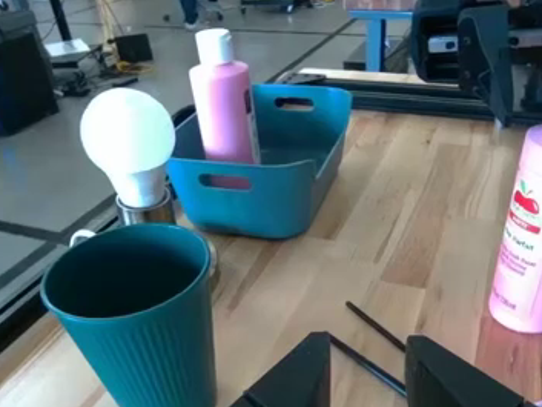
Q: If the image is split into two equal columns numbered 0 and 1 from the left, which holds the dark teal cup, column 1 or column 0?
A: column 0
Q: Pushing the dark teal cup from its left side in the image, would it travel toward the middle or the edge of the photo?
A: the middle
Q: On which side of the white light bulb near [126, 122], right or left as the camera sees it, should a brace go so it doesn't tip when the gripper pulls it sideways?
A: right
Q: Sideways bump of the white light bulb with the gripper: leading edge is left or right, camera view?
A: left
